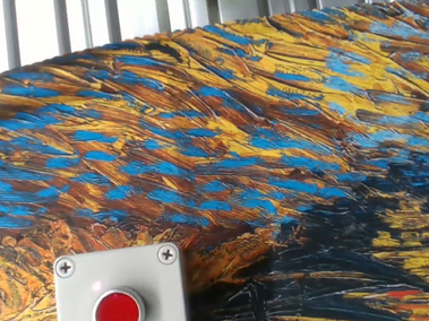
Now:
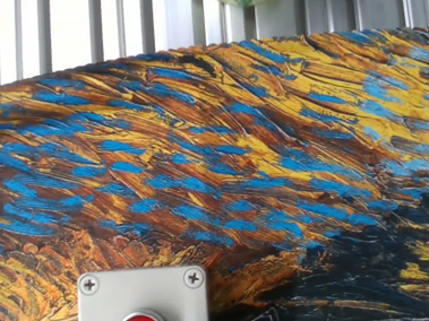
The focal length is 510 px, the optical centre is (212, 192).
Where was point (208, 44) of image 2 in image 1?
[173, 30]
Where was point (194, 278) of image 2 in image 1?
[167, 255]
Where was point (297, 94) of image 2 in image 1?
[263, 74]
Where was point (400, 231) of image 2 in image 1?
[370, 201]
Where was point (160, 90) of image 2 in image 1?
[128, 78]
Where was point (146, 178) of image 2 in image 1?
[120, 165]
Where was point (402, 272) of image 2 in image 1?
[374, 241]
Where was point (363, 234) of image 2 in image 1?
[335, 206]
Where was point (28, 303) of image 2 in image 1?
[10, 295]
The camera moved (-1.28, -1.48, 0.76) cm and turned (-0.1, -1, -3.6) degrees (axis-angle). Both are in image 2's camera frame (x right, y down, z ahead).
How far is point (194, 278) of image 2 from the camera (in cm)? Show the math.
In image 1: (167, 255)
Lens distortion: small
Without the rotation = (167, 255) rotated by (0.1, 1, 3.6) degrees = (172, 251)
Disparity in y = 251 - 278 = -27 px
Pixels from centre = 251 - 192 = 59 px
Depth = (focal length * move down - pixels from centre * move ahead) / disparity = (510 * (-1.48) - 59 * 0.76) / (-27) = (-754.8 - 44.84) / (-27) = -799.64 / (-27) = 29.6 cm
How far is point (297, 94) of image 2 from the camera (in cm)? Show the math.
In image 1: (263, 74)
Lens distortion: small
Without the rotation = (263, 74) rotated by (0.1, 1, 3.6) degrees = (279, 77)
Disparity in x = 279 - 297 = -18 px
Pixels from centre = 279 - 212 = 67 px
Depth = (focal length * move right - pixels from centre * move ahead) / disparity = (510 * (-1.28) - 67 * 0.76) / (-18) = (-652.8 - 50.92) / (-18) = -703.72 / (-18) = 39.1 cm
